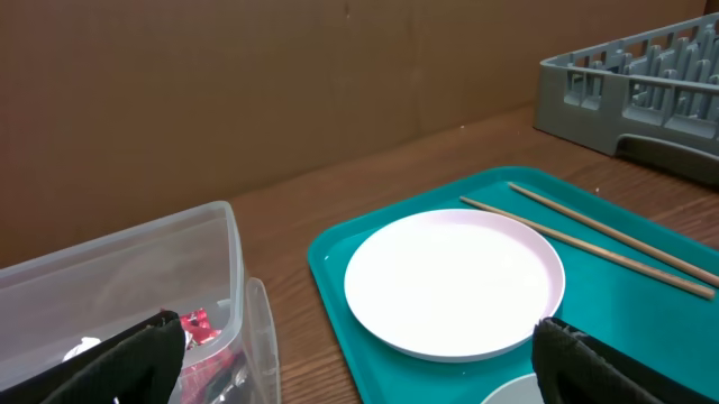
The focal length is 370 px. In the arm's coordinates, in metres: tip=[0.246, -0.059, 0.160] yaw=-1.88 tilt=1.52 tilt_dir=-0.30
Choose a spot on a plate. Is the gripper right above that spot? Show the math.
Plate: at (455, 273)
Where the gripper would land: below the picture
Offset right in the picture ≈ 0.060 m
Offset up in the picture ≈ 0.200 m
Picture right, in the arm's axes = (cos(yaw), sin(yaw)) = (cos(-1.88), sin(-1.88)) = (-0.304, -0.953)
Picture up, in the arm's axes = (-sin(yaw), cos(yaw)) = (0.953, -0.304)
Move = offset right × picture right + offset up × picture up = 0.060 × (-0.304, -0.953) + 0.200 × (0.953, -0.304) = (0.172, -0.118) m
Goal = tip + move = (0.246, -0.059) + (0.172, -0.118) = (0.418, -0.177) m
Distance to move = √(0.172² + (-0.118)²) = 0.209 m
Lined up (within 0.02 m)? 0.209 ≥ 0.02, so no
